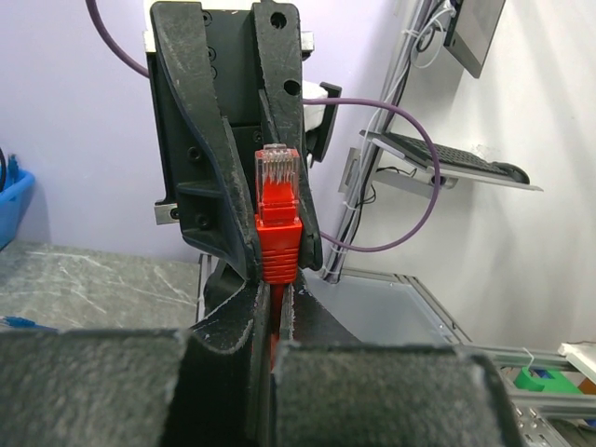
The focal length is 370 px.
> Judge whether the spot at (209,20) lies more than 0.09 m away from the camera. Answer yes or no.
Yes
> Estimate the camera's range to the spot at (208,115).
About 0.136 m
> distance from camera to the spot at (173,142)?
About 0.162 m
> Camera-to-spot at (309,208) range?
About 0.122 m
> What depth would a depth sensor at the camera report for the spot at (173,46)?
About 0.143 m
